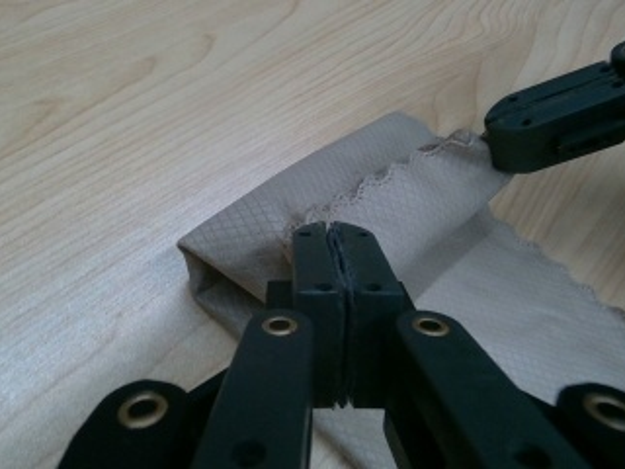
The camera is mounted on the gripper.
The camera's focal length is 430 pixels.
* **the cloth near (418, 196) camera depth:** 132 mm.
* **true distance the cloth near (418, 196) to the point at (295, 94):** 97 mm.
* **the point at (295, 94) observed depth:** 201 mm.
